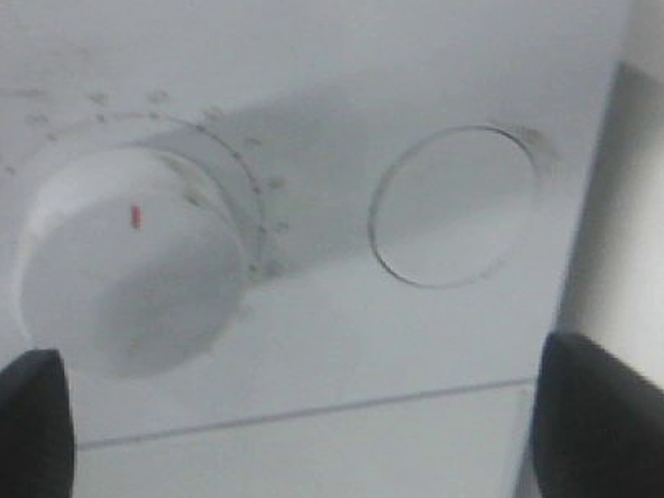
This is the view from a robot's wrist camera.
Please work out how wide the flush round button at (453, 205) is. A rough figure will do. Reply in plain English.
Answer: It measures about 0.03 m.
